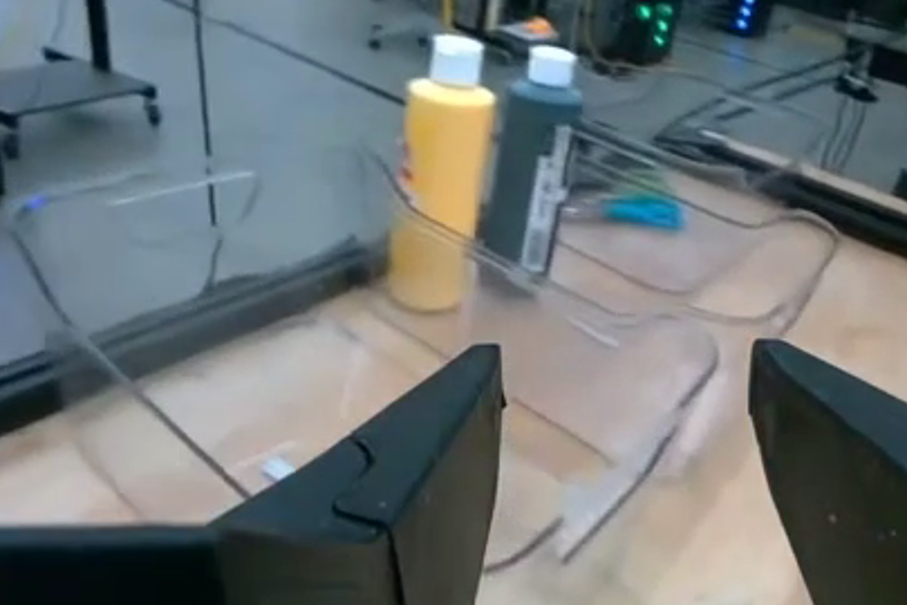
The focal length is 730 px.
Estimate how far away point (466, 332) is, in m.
0.45
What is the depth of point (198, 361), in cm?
38.5
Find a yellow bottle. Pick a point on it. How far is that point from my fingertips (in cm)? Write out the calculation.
Where the fingertips would meet: pixel (619, 365), depth: about 11.0 cm
Yellow bottle: pixel (449, 99), depth: about 39.9 cm
Forward = object depth - fingertip depth = 39.9 - 11.0 = 28.9 cm
Right of the fingertips: about -6.7 cm
Down from the fingertips: about -9.5 cm
Straight-line distance = sqrt(forward^2 + right^2 + down^2) = sqrt(28.9^2 + (-6.7)^2 + (-9.5)^2) = 31.2 cm
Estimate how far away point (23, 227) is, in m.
0.27
